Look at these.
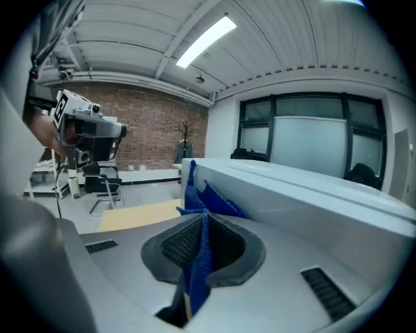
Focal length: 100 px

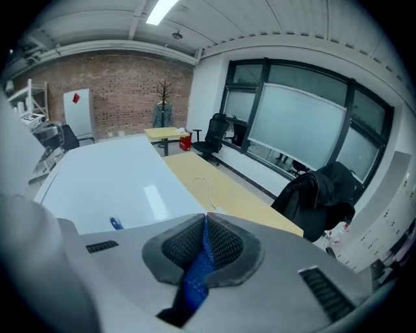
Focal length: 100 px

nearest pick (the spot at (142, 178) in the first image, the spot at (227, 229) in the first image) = spot at (227, 229) in the first image
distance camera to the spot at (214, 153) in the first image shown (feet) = 10
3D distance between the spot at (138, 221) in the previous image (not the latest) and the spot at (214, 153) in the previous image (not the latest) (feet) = 10
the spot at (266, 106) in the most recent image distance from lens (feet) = 5
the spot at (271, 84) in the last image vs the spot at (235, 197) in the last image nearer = spot at (235, 197) in the last image
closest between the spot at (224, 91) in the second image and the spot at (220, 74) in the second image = spot at (220, 74) in the second image
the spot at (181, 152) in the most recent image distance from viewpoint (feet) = 9
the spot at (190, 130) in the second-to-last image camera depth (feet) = 10
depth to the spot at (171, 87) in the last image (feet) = 8
